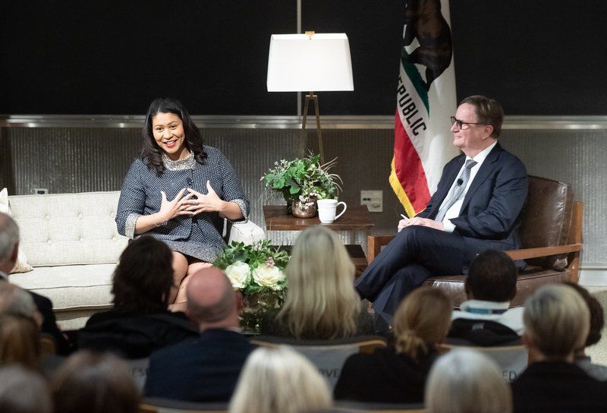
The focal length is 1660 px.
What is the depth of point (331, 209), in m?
8.56
